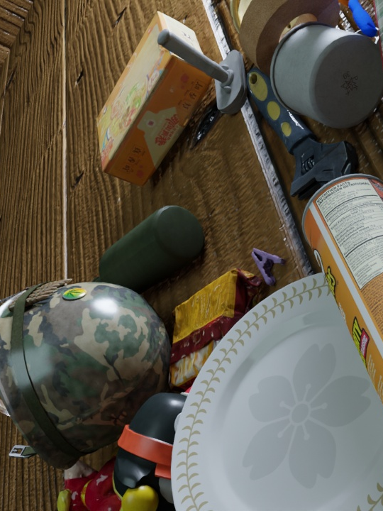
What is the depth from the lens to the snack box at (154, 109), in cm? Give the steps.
Edges: (192, 29), (110, 175)
Real span across the view: about 23.5 cm
Span in the image = sqrt((192 - 110)^2 + (175 - 29)^2) = 167 px
Focal length: about 650 px
Distance from the camera = focal length * real span / span in the image = 650 * 23.5 / 167 = 91.5 cm
